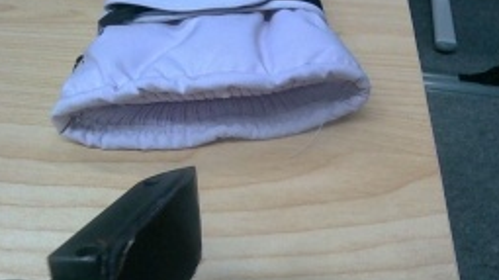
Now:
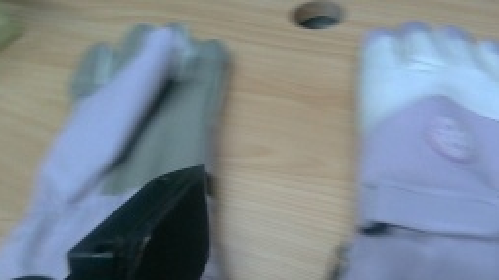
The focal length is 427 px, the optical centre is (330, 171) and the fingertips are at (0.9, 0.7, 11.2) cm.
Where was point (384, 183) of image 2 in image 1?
out of view
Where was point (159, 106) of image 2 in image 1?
out of view
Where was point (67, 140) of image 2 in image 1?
out of view
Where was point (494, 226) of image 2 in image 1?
[250, 2]
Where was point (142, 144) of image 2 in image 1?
out of view
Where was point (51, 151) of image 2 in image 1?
out of view
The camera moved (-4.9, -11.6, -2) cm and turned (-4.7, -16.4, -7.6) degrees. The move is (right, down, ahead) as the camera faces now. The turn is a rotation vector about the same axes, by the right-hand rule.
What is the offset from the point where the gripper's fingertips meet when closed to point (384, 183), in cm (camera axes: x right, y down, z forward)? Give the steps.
Same point in image 1: out of view, so can't triangulate
Depth ≈ 22.0 cm
Right of the camera = (x - centre x) · depth / focal length = (384 - 330) · 22.0 / 427 = 2.8 cm
Down from the camera = (y - centre y) · depth / focal length = (183 - 171) · 22.0 / 427 = 0.6 cm
From the fingertips = (right, down, depth) - fingertips = (2.8, 0.6, 22.0) - (0.9, 0.7, 11.2) = (1.9, -0.1, 10.8) cm
Between the fingers? no
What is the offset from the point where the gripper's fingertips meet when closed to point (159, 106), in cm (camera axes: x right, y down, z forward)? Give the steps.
Same point in image 1: out of view, so can't triangulate
Depth ≈ 28.8 cm
Right of the camera = (x - centre x) · depth / focal length = (159 - 330) · 28.8 / 427 = -11.5 cm
Down from the camera = (y - centre y) · depth / focal length = (106 - 171) · 28.8 / 427 = -4.4 cm
From the fingertips = (right, down, depth) - fingertips = (-11.5, -4.4, 28.8) - (0.9, 0.7, 11.2) = (-12.4, -5.1, 17.6) cm
Between the fingers? no
